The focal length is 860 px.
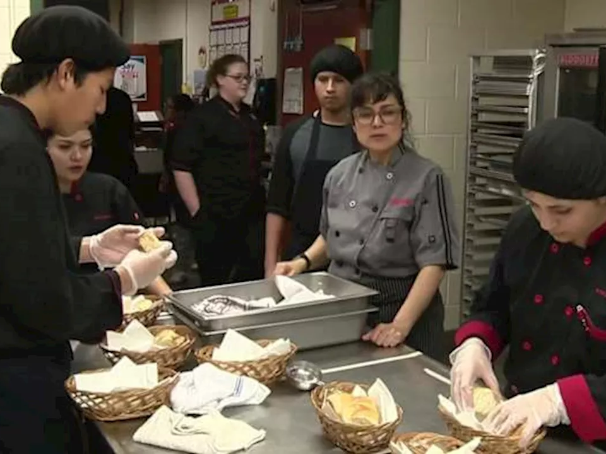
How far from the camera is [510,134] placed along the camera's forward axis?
12.9ft

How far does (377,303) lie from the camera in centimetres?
245

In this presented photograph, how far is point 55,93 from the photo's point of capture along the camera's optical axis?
5.81 ft

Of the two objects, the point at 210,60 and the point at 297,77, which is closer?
the point at 297,77

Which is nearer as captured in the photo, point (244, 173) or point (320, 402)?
point (320, 402)

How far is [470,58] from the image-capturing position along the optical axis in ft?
13.9

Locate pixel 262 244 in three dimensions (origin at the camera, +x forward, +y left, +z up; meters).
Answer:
(4.38, 0.21, -0.09)

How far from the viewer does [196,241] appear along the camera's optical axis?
4.29 meters

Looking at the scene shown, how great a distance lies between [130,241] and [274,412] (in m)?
0.70

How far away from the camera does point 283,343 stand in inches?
77.7

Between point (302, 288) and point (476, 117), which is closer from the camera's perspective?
point (302, 288)

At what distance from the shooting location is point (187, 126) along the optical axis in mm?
4118

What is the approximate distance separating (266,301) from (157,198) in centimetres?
509

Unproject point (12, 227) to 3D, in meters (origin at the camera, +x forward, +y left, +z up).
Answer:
(1.62, 0.55, 0.00)

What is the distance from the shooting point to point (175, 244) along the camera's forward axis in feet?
19.3

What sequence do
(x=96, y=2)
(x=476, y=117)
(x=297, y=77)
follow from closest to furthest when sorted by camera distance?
1. (x=96, y=2)
2. (x=476, y=117)
3. (x=297, y=77)

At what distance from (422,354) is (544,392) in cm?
59

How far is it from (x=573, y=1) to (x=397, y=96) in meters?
2.37

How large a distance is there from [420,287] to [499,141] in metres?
1.79

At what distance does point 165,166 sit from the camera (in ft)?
17.0

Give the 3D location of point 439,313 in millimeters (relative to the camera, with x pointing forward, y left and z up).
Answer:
(2533, -401, -255)

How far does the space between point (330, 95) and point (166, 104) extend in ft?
13.4

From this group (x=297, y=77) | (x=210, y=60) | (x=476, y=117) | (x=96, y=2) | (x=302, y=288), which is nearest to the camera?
(x=302, y=288)
